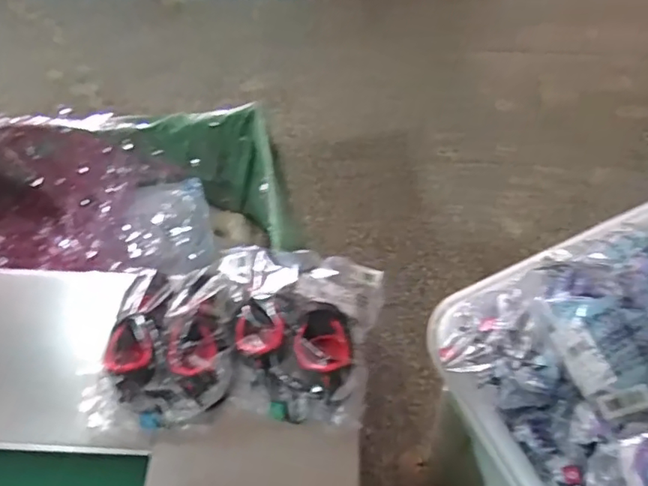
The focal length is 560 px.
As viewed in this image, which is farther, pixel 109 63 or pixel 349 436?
pixel 109 63

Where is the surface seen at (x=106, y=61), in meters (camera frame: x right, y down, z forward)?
(-0.939, -0.783, 2.395)

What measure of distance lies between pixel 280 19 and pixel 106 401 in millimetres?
2301

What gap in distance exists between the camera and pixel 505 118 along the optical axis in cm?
199.9

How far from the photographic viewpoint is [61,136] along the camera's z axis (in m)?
1.138

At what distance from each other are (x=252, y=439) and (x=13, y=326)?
50.0 centimetres

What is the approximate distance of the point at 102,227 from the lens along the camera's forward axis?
120.0 cm

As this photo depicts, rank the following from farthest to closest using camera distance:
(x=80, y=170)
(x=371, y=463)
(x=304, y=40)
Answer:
1. (x=304, y=40)
2. (x=371, y=463)
3. (x=80, y=170)

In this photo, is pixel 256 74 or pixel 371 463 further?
pixel 256 74

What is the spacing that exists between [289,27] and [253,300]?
2.216 m

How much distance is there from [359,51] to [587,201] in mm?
1287

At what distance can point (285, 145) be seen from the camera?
203.9cm

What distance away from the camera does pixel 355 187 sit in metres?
1.913

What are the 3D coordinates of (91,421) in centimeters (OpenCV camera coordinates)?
(-27.5, 21.1, 65.7)

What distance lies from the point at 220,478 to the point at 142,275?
28.3 centimetres

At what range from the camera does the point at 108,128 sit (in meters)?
1.120

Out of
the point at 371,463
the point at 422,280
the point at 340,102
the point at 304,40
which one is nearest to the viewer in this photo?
the point at 371,463

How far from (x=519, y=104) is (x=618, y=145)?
1.216 feet

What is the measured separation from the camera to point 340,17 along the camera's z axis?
2514 mm

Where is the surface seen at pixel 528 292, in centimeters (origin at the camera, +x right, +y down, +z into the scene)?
(25.3, 6.1, 68.9)

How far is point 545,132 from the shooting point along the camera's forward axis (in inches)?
74.96

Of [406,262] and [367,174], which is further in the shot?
[367,174]

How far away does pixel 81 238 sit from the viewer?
1.241m
